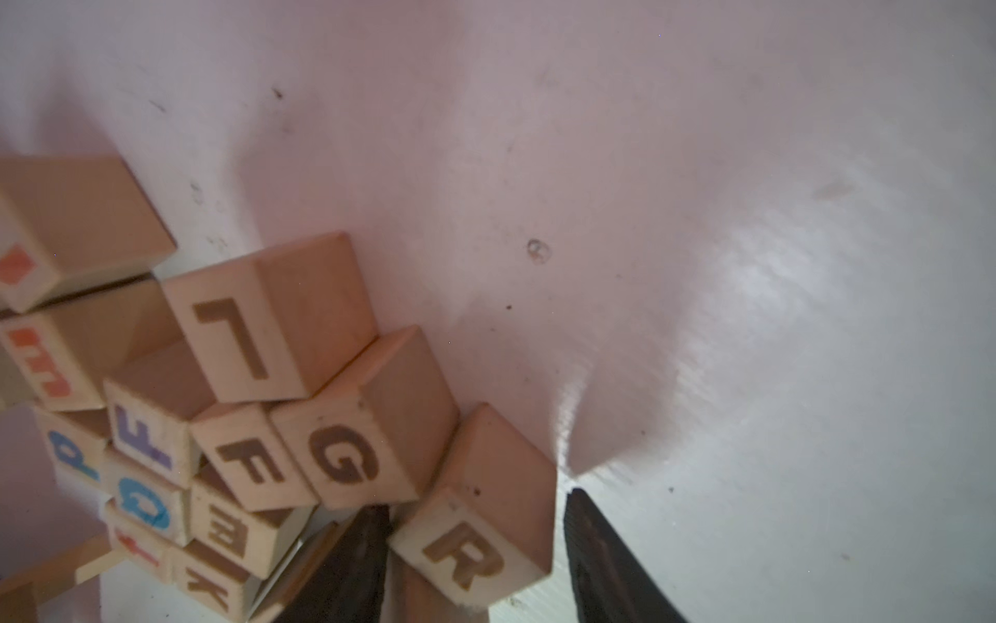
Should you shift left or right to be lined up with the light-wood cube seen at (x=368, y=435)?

To grasp the light-wood cube seen at (x=368, y=435), the jaws have to slide left.

